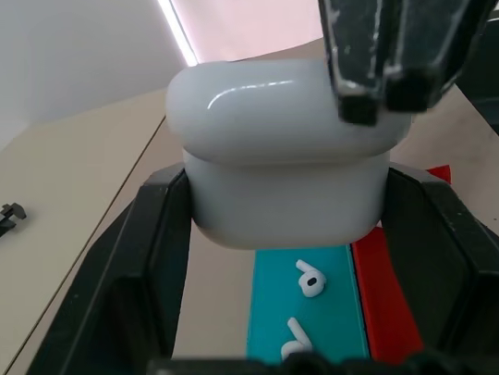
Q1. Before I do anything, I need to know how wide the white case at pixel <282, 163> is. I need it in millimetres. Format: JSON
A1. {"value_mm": 46}

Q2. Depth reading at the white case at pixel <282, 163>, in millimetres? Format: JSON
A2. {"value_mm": 76}

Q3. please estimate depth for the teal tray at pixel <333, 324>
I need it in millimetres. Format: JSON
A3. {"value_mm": 202}

